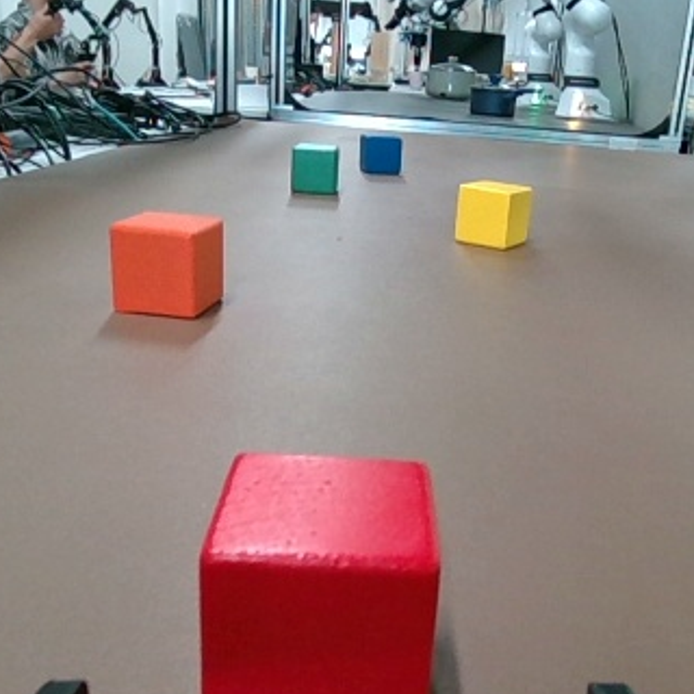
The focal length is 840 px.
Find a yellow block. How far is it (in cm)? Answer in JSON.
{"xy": [491, 215], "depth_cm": 71.6}
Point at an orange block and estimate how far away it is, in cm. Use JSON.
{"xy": [170, 265], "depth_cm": 46.1}
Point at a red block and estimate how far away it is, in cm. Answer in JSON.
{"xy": [322, 603], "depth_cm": 17.0}
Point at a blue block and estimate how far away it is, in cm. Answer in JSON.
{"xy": [384, 152], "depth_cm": 115.5}
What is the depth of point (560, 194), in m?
1.077
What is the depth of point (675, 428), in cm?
37.1
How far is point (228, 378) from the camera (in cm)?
39.0
